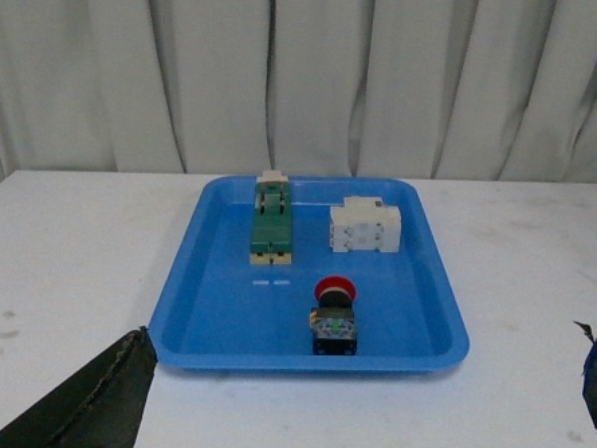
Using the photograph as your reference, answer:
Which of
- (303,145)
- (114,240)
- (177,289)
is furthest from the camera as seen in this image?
(303,145)

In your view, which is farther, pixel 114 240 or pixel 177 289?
pixel 114 240

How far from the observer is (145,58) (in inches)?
25.42

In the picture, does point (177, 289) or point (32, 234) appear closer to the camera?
point (177, 289)

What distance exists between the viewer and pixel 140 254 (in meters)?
0.584

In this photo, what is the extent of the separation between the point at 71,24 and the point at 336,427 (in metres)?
0.537

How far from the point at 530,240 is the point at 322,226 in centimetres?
24.5

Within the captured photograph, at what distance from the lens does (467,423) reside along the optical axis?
39.6 centimetres

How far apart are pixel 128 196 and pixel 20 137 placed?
0.174 metres

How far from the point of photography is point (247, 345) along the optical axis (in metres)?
0.466

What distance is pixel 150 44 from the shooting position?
2.088 ft

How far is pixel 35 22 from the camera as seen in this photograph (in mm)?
629

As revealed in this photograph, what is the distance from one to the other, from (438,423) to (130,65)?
1.722 feet

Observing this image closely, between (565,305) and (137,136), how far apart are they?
1.801 ft

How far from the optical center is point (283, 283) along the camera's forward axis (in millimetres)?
541

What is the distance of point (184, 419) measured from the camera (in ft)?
1.310

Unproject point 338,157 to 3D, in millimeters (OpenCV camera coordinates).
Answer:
(54, -89, 718)

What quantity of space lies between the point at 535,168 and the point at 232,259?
0.440 metres

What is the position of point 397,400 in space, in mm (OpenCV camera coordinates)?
(77, 137, 414)

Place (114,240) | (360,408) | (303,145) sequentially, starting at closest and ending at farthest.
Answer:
1. (360,408)
2. (114,240)
3. (303,145)

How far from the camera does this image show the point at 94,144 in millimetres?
727

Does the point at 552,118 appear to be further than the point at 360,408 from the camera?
Yes

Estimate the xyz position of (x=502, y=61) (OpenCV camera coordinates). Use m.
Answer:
(0.249, -0.199, 0.644)
